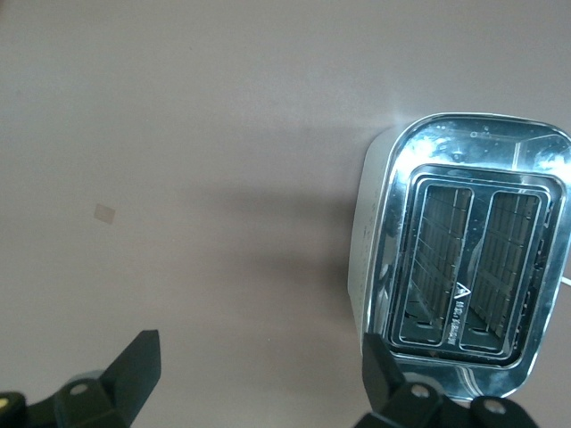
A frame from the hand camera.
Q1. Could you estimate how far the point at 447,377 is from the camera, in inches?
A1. Approximately 11.9 in

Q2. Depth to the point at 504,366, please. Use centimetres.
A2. Approximately 30.0 cm

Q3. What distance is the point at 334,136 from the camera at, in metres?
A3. Approximately 0.449 m

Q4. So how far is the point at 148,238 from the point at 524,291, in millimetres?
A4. Approximately 451 mm

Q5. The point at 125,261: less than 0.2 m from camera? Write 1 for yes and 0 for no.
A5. 0

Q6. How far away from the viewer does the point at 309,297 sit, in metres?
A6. Approximately 0.493 m

